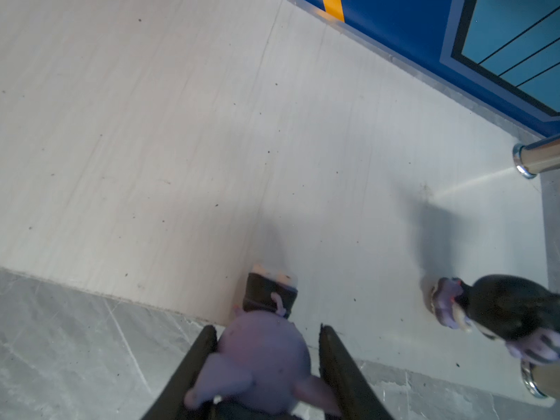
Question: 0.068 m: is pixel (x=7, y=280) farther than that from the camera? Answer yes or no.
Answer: Yes

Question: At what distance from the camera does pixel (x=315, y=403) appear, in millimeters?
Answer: About 72 mm

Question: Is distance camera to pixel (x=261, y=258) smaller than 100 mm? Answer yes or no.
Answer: No

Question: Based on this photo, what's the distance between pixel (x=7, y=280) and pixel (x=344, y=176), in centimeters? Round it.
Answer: About 21 cm

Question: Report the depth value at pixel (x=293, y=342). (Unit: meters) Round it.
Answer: About 0.08 m

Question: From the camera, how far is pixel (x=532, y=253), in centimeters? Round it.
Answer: About 20 cm

